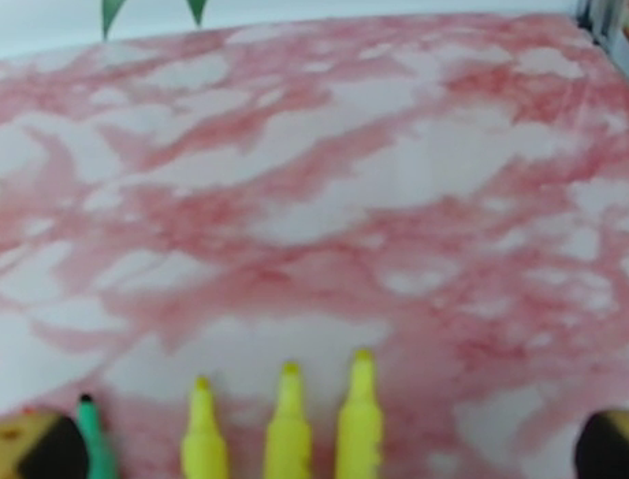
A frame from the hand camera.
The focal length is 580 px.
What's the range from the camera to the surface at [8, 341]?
About 220 mm

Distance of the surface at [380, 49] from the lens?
About 366 mm

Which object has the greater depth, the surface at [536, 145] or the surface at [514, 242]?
The surface at [536, 145]

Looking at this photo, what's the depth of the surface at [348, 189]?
About 278 mm

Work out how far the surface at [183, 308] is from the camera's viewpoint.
About 233 mm

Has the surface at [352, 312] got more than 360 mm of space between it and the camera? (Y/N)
N

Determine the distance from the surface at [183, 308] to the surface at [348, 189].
About 99 mm

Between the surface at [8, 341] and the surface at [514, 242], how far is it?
About 231 mm

